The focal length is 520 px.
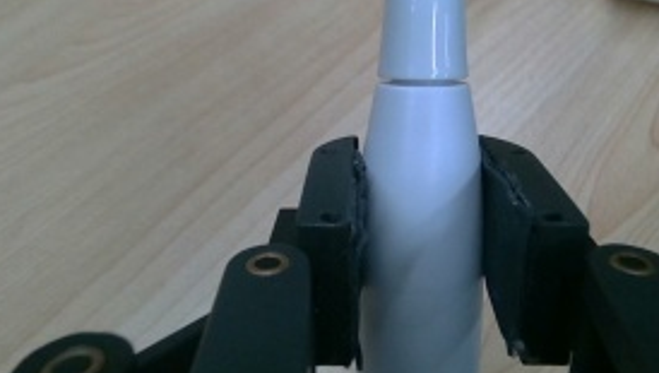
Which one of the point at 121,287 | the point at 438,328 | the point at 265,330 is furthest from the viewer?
the point at 121,287

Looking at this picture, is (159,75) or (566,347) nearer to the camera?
(566,347)

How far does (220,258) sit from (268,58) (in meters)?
0.095

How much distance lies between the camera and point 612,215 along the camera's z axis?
0.676 feet

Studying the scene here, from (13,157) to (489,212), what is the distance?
0.225m

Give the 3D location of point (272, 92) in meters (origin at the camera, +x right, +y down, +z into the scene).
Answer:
(-0.026, -0.043, 0.239)

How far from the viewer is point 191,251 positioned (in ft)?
0.712

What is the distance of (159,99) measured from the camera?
0.795 feet

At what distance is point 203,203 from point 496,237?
160 mm

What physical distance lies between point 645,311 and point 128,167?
0.214m

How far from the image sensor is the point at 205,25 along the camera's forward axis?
10.03 inches

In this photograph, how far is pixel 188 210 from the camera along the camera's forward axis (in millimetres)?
223

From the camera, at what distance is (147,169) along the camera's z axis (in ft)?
0.758

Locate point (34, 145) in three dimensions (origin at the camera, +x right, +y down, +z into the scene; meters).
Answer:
(-0.131, -0.019, 0.240)

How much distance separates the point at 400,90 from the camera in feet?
0.298

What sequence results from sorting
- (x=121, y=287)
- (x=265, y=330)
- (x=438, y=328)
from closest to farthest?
(x=265, y=330)
(x=438, y=328)
(x=121, y=287)

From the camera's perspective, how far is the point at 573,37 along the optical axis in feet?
0.772

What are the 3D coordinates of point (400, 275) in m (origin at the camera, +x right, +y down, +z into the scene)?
(0.012, 0.015, 0.088)

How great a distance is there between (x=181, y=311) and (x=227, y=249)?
2.9 centimetres

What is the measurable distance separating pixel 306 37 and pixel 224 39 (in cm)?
3.9

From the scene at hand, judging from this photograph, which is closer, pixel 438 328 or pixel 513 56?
pixel 438 328

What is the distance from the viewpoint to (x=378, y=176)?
0.091 meters
